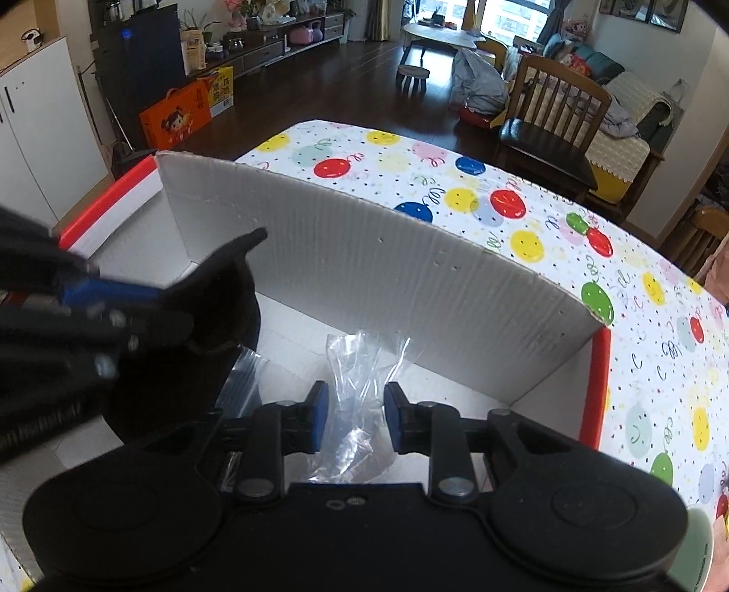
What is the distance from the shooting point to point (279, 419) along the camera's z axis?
87 millimetres

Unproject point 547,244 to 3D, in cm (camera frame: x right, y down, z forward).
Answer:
(19.3, -6.8, 30.2)

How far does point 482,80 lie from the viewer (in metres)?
1.666

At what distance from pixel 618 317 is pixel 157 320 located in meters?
0.362

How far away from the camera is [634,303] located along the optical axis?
0.272 meters

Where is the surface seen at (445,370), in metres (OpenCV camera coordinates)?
(0.056, 0.038, 0.211)

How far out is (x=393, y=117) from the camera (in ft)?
6.448

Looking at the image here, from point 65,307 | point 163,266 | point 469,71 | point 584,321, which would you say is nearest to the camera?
point 65,307

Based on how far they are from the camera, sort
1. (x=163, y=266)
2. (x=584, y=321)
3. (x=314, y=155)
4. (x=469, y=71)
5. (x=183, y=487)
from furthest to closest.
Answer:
(x=469, y=71) → (x=314, y=155) → (x=163, y=266) → (x=584, y=321) → (x=183, y=487)

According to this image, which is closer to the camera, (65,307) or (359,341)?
(65,307)

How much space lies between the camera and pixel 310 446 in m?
0.093

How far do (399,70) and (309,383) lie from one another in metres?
2.870

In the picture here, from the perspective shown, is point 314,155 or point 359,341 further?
point 314,155

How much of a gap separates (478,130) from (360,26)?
8.851 ft

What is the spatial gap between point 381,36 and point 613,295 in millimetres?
4574

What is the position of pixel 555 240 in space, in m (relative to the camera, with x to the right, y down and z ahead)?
(0.207, -0.074, 0.307)

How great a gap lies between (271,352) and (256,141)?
72.05 inches

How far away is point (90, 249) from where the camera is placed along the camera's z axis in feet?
0.495

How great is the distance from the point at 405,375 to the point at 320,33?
3764 millimetres

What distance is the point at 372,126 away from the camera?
6.138 ft

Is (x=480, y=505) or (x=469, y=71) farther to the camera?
(x=469, y=71)

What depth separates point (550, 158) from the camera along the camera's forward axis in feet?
3.472

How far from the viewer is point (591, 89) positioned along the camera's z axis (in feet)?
3.126
